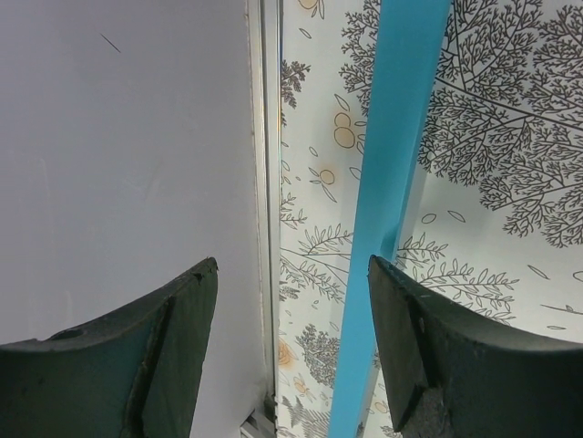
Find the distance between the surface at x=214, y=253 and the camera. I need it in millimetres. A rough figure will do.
Roughly 281 mm.
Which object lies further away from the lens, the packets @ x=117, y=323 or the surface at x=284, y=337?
I can't see the packets here.
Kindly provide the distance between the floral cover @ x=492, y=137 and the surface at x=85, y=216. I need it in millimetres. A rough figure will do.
191 mm
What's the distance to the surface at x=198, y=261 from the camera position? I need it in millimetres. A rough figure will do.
The surface at x=198, y=261 sits about 269 mm away.
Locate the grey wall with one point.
x=119, y=137
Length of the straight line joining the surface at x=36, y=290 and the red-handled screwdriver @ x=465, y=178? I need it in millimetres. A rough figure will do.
The camera can't see the red-handled screwdriver from here.
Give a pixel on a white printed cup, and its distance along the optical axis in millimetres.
I can't see the white printed cup here.
